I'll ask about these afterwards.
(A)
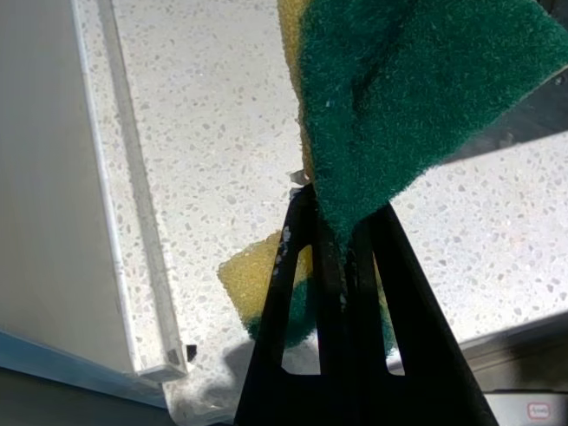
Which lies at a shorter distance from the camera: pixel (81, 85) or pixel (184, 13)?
That would be pixel (81, 85).
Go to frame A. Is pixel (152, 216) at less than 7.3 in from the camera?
No.
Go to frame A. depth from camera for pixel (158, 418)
Depth: 11.6 in.
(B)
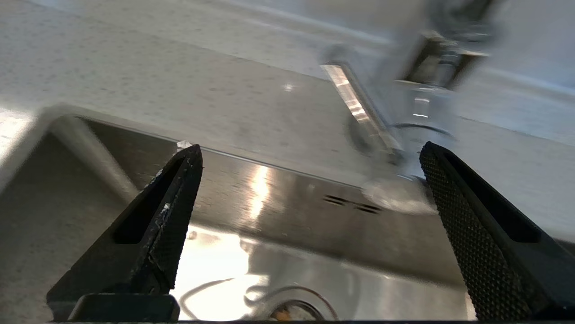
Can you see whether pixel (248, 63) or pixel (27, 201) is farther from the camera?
Pixel (248, 63) is the farther one.
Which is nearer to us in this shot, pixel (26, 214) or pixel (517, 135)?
Pixel (26, 214) is in front.
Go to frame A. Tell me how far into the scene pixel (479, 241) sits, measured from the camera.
About 12.2 in.
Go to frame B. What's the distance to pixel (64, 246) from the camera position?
Roughly 10.9 in.
